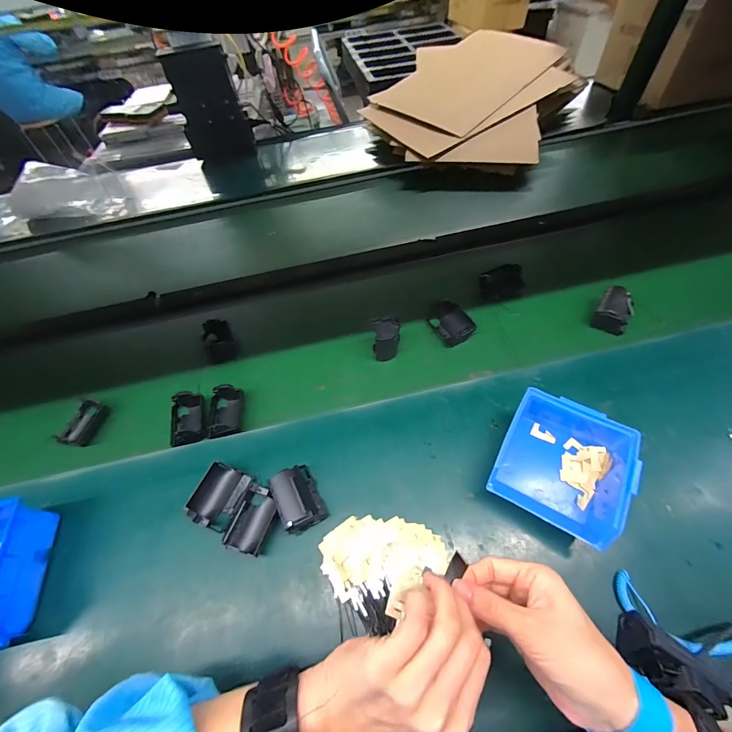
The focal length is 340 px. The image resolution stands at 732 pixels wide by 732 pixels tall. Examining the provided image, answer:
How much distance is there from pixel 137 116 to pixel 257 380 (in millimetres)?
1179

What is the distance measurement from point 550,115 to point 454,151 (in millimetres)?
419

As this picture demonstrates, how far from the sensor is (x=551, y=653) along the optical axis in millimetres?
222

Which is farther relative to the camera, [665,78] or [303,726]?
[665,78]

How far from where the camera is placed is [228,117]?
0.936 metres

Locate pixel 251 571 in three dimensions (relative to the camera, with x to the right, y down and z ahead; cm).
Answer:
(-13.0, 23.4, 38.6)

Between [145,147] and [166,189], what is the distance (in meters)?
0.268

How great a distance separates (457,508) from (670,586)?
0.219m

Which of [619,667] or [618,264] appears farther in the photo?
[618,264]

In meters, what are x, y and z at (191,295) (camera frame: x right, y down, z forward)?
(-0.356, -0.142, 0.690)

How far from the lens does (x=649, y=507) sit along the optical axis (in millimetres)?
382

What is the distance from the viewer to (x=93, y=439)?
50.8 centimetres

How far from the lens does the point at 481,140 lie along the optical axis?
82.4 centimetres

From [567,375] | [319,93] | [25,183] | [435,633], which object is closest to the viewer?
[435,633]

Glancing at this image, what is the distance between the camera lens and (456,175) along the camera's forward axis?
845 mm

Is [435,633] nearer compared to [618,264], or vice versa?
[435,633]

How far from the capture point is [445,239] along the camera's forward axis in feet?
2.311

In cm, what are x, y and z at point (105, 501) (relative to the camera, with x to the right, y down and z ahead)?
(-33.5, 17.4, 43.5)

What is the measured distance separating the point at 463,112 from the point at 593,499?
97.1 cm

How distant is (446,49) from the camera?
1.002 metres

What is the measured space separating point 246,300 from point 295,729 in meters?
0.681

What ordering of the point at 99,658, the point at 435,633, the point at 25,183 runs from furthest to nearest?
the point at 25,183
the point at 99,658
the point at 435,633

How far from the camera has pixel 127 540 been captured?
0.417m
